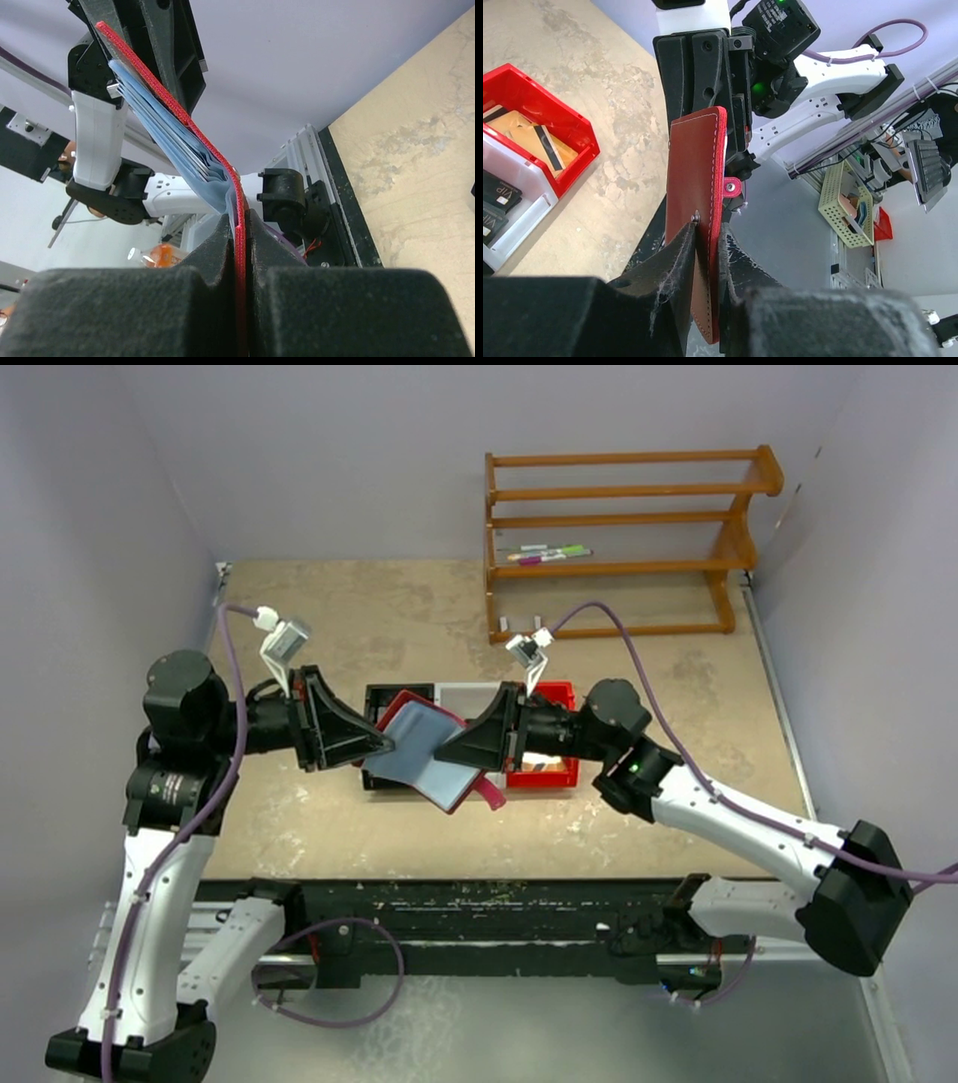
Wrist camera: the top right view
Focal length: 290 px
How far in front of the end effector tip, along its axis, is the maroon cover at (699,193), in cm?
Approx. 1.2 cm
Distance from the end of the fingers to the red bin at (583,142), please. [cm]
Approx. 42.5 cm
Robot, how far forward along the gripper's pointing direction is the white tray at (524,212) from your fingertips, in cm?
Approx. 16.3 cm
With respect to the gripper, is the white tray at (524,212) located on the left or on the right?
Left
